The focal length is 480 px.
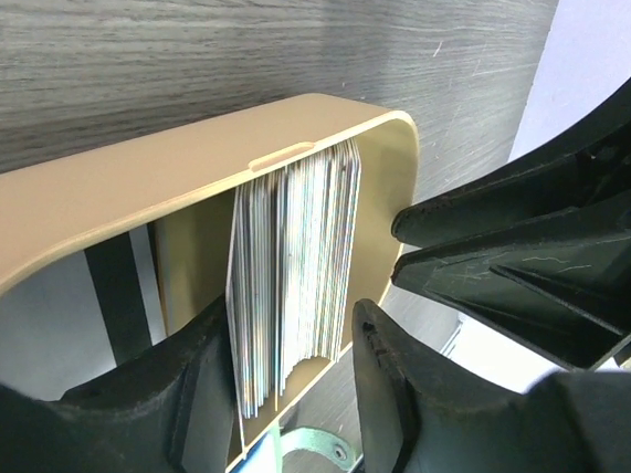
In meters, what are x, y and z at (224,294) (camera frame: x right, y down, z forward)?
(-0.026, 0.017, 0.136)

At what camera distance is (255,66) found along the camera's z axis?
6.36 inches

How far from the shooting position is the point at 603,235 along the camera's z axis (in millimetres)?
149

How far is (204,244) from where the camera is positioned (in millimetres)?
147

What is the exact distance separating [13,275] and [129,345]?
81 mm

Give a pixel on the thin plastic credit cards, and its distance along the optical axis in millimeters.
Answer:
[298, 264], 158 millimeters

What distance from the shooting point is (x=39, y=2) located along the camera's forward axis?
9.9cm

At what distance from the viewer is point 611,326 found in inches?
6.52

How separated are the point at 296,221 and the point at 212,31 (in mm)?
62

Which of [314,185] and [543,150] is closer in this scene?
[314,185]

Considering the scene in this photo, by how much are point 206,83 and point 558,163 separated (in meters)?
0.131

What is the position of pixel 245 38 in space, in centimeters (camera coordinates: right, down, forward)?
(-2.2, -6.3, 15.3)

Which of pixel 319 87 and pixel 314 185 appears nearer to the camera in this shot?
pixel 314 185

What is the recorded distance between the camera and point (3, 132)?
0.333ft

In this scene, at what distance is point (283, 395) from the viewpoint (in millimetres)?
174

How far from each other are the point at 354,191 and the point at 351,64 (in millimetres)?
75

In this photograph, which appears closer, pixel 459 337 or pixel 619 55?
pixel 619 55

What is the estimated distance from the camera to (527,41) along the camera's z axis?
0.470m
